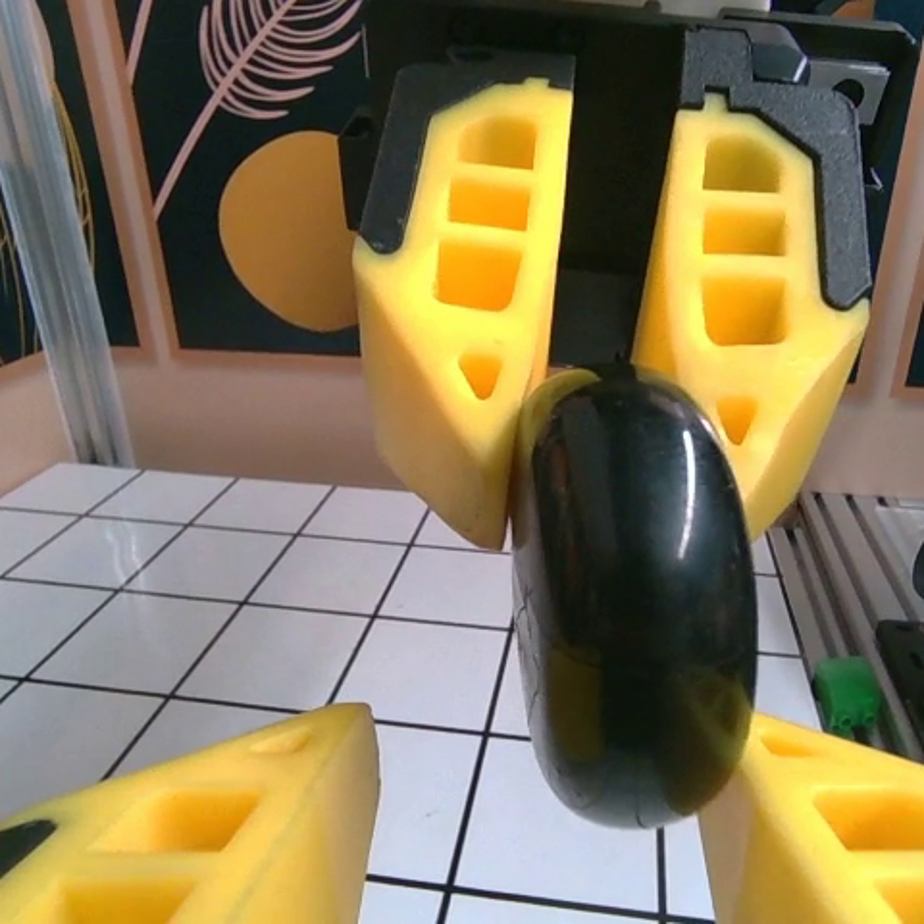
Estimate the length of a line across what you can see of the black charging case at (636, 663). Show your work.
Actual size ≈ 4.5 cm
Endpoints: (628, 366), (641, 826)
Apparent size = √((641 - 628)² + (826 - 366)²) = 460 px
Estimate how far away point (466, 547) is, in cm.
63.7
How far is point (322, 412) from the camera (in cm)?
77.8
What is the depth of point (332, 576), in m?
0.595
